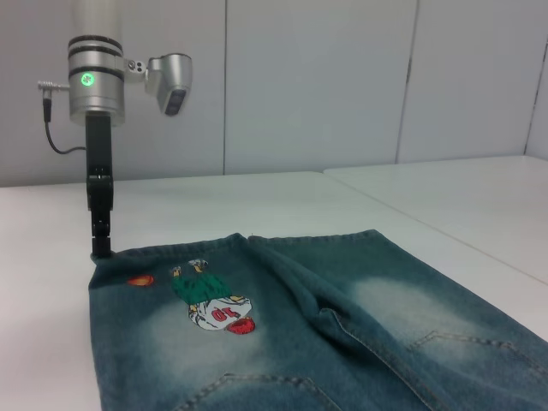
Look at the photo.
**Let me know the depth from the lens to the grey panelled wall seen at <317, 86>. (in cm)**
It's roughly 99.4 cm from the lens.

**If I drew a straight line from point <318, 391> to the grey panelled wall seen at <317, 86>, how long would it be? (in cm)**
Somewhere around 70.0 cm.

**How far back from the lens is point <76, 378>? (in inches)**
About 16.3 in from the camera.

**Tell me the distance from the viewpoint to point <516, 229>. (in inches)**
About 30.6 in.

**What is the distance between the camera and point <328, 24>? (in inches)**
37.7 in or so.

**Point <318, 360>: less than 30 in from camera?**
Yes.

